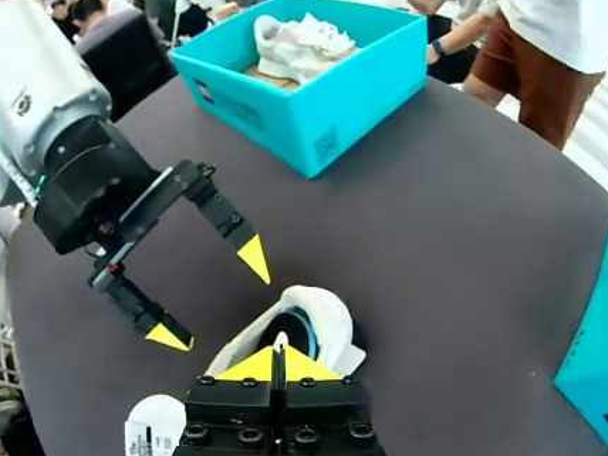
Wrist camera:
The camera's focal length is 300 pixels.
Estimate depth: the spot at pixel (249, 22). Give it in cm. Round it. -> 53 centimetres, roughly.
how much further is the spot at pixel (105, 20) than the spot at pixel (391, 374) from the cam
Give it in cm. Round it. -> by 75 centimetres
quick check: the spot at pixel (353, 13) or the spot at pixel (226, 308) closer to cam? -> It looks like the spot at pixel (226, 308) is nearer.
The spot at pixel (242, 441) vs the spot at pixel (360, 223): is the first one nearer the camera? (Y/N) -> Y
